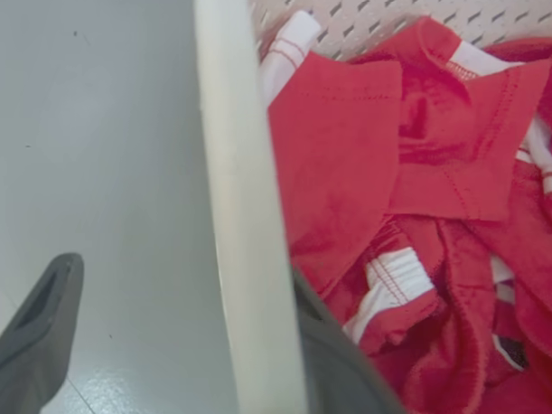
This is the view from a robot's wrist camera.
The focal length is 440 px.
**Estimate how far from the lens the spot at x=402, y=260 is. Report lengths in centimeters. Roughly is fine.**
About 19 centimeters

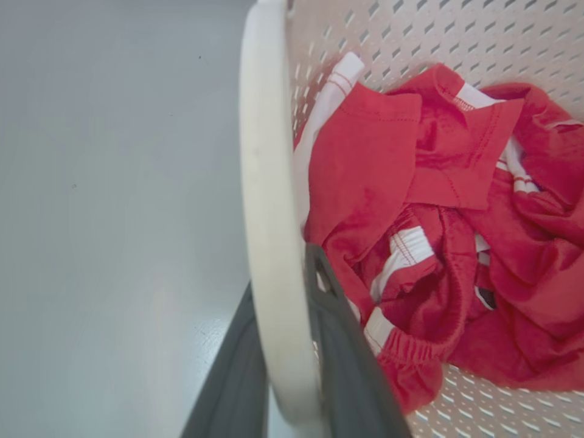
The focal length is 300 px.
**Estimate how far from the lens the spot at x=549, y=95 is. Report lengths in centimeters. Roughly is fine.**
About 20 centimeters

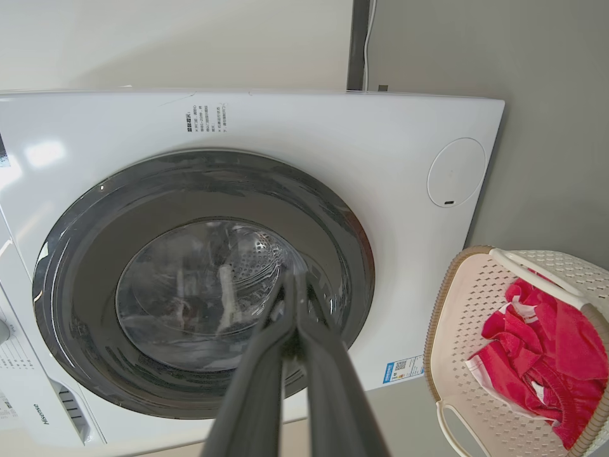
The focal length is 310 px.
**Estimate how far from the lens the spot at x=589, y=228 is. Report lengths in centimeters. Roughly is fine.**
About 38 centimeters

